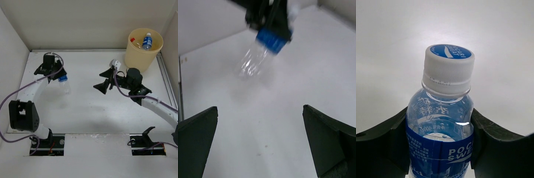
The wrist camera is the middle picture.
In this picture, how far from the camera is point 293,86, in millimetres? 462 mm, roughly.
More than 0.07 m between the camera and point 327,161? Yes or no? Yes
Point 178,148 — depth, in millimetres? It's roughly 82 mm from the lens.
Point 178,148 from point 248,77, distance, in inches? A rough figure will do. It comes to 17 in.
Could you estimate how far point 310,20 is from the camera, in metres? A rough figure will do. It's about 0.65 m away.
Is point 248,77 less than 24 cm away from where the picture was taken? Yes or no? No
